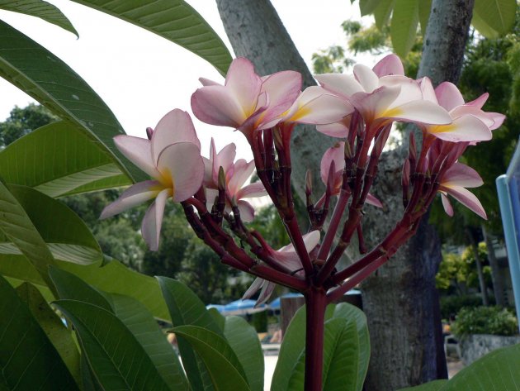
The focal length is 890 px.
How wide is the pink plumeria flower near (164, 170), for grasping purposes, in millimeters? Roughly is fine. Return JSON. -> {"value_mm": 78}
